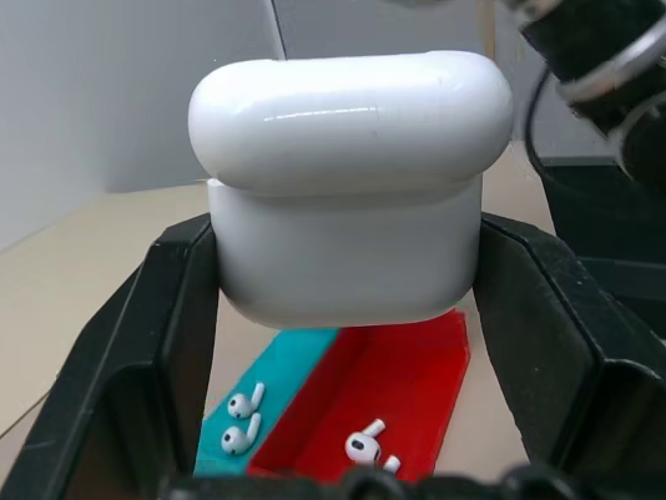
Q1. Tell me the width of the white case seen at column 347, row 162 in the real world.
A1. roughly 4.7 cm

